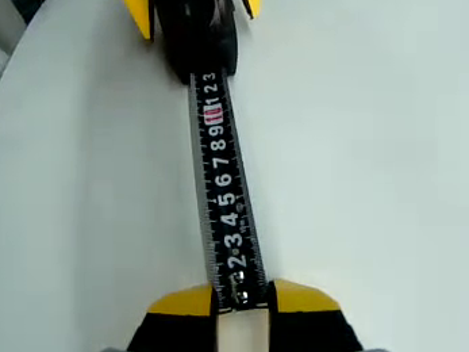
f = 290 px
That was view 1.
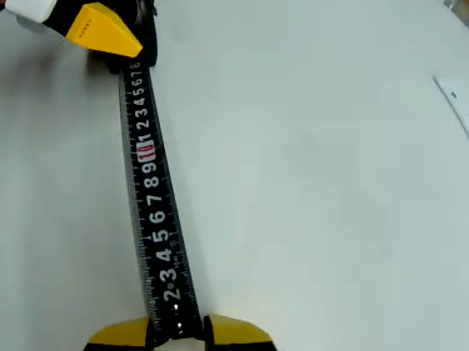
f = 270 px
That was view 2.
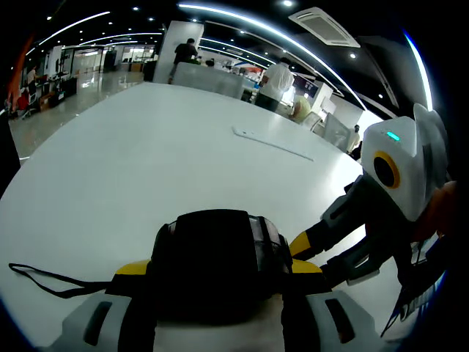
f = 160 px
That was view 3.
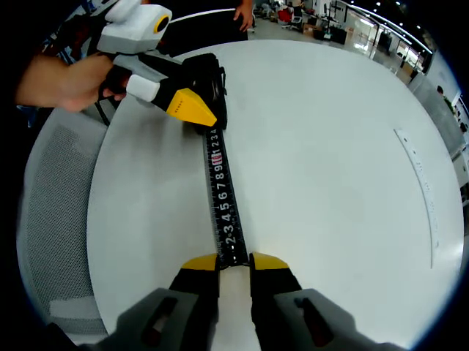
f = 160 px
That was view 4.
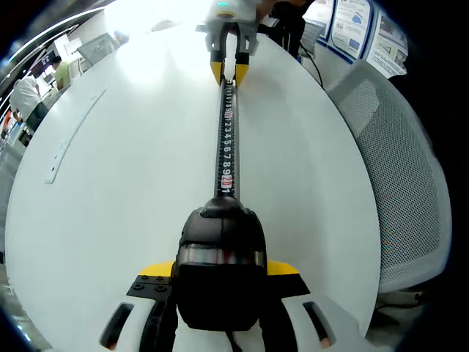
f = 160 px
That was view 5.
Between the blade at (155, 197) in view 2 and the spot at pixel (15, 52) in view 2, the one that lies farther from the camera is the spot at pixel (15, 52) in view 2.
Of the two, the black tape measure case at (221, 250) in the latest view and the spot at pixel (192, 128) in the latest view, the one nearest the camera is the black tape measure case at (221, 250) in the latest view.
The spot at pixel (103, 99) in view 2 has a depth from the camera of 0.17 m.
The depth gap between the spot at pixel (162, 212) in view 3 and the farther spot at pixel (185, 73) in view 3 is 0.69 m.
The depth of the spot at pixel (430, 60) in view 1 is 0.18 m.
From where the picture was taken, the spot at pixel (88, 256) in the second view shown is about 0.13 m away.
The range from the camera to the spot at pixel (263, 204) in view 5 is 0.15 m.
